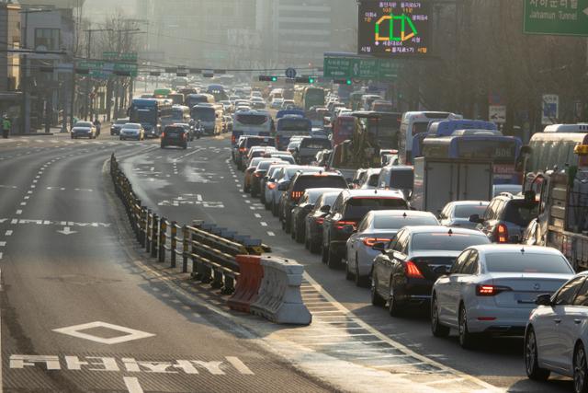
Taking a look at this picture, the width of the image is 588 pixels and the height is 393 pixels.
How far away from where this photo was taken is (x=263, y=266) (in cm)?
2486

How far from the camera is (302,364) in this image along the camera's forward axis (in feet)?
59.0

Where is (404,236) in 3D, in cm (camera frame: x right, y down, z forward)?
(168, 60, 2445)

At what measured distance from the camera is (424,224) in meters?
29.1

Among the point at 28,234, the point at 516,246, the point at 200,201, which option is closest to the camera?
the point at 516,246

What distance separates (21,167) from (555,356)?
62175mm

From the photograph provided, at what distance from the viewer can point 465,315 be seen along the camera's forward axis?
65.0ft

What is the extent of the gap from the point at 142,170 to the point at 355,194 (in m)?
44.2

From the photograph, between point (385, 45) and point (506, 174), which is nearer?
point (506, 174)

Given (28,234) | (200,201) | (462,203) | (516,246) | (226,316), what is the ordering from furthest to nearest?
(200,201) > (28,234) > (462,203) > (226,316) > (516,246)

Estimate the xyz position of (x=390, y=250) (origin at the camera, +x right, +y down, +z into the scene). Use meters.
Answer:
(1.49, 0.84, 24.97)

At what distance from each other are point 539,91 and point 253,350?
4358 cm

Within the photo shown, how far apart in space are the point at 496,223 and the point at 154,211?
22584 millimetres

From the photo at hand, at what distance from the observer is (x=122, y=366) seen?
1717 centimetres

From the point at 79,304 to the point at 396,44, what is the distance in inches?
1697

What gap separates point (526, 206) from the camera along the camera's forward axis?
1181 inches

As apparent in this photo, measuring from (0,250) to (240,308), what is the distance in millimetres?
13242

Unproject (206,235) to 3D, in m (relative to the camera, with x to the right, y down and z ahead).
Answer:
(-1.64, 0.72, 30.23)

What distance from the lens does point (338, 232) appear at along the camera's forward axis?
1297 inches

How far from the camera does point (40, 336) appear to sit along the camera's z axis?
19.8 metres

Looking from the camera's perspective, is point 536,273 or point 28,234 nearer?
point 536,273

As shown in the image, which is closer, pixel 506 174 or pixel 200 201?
pixel 506 174

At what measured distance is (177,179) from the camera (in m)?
70.2
